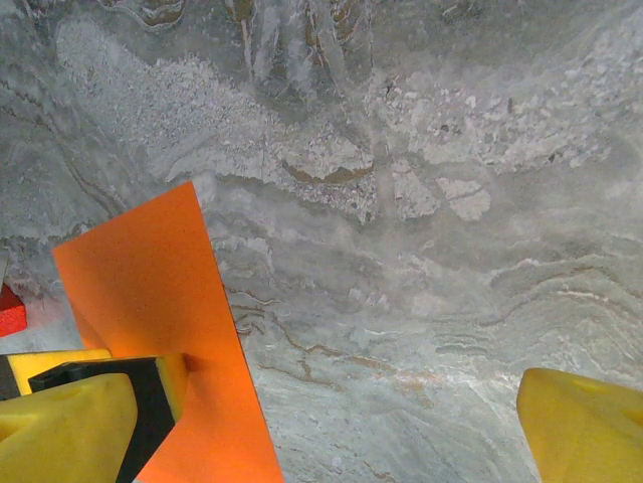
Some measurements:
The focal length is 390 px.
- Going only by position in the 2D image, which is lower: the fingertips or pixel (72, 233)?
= the fingertips
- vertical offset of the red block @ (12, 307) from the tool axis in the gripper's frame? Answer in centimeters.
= 14.4 down
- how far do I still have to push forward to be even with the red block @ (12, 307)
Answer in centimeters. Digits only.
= 24.3
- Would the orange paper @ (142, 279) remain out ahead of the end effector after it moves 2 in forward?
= yes
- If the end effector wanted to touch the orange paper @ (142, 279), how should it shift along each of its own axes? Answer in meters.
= 0.111 to the left, then 0.051 down, then 0.138 forward
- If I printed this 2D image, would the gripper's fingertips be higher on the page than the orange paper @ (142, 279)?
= no
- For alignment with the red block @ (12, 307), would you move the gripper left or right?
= left
